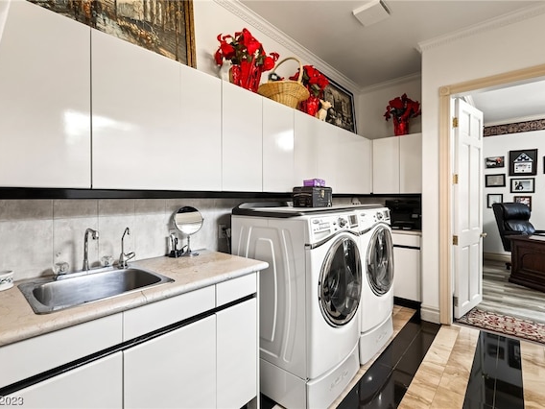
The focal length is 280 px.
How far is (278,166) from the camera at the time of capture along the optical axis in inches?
86.9

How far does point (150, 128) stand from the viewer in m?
1.46

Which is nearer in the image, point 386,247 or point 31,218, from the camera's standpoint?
point 31,218

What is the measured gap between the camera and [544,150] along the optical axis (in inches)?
198

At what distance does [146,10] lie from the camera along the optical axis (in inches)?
67.5

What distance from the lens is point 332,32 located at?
265 cm

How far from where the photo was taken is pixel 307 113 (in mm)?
2575

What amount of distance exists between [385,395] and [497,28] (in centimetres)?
319

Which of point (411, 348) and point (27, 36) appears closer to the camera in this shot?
point (27, 36)

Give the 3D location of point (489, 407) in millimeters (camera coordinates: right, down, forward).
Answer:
(1312, 1224, 1641)

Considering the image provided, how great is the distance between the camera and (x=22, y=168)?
1096 mm

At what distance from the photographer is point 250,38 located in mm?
1937

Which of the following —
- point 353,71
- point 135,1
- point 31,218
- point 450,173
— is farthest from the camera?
point 353,71

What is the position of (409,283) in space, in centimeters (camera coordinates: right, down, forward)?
(154, 89, 307)

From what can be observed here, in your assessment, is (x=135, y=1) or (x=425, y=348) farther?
(x=425, y=348)

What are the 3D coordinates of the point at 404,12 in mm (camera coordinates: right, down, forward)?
(1142, -1655, 2366)

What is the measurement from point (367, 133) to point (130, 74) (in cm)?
337

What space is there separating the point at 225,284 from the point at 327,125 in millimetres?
1931

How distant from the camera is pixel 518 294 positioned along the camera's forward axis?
11.7ft

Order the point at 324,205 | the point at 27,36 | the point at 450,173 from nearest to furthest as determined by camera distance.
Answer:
1. the point at 27,36
2. the point at 324,205
3. the point at 450,173

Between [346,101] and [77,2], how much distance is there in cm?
308

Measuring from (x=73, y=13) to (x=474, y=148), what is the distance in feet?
11.9

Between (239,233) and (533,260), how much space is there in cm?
443
